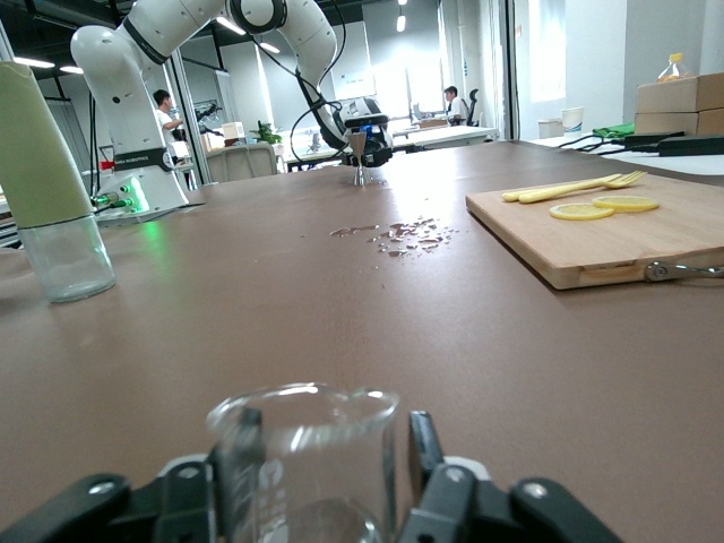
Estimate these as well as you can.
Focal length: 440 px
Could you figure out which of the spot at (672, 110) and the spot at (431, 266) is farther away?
the spot at (672, 110)

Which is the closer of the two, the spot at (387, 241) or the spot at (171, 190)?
the spot at (387, 241)

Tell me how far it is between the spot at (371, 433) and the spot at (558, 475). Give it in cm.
7.0 cm

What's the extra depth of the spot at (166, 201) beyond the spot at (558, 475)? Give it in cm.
85.8 cm

